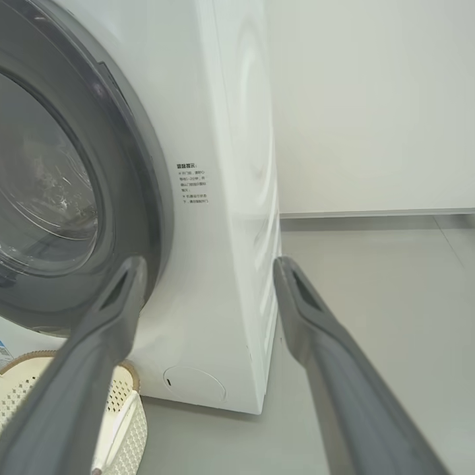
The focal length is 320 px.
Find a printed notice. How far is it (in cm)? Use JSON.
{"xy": [189, 173], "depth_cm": 34.6}
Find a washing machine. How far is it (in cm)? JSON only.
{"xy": [61, 124], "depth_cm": 34.2}
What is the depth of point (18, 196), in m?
0.507
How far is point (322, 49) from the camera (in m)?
0.754
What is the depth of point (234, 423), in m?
0.579
